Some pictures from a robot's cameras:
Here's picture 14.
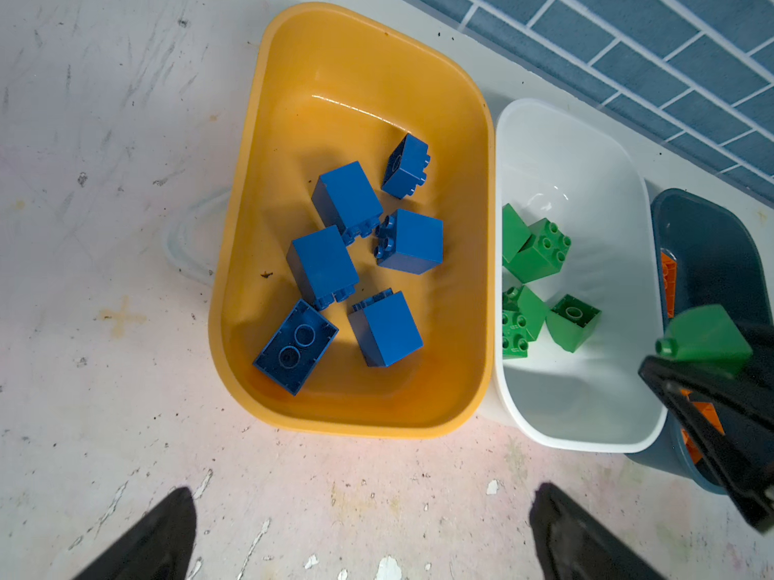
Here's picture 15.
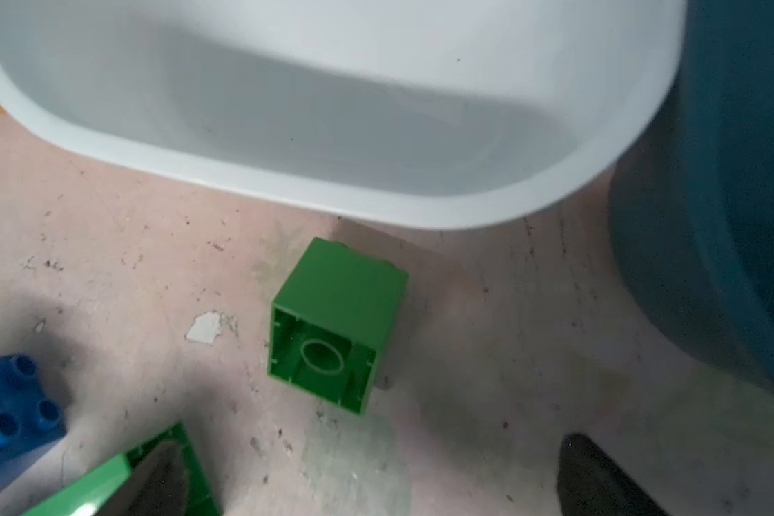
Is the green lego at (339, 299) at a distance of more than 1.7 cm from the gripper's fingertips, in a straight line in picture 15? Yes.
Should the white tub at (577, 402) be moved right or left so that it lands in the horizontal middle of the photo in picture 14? Left.
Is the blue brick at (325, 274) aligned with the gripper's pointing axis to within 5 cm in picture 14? Yes.
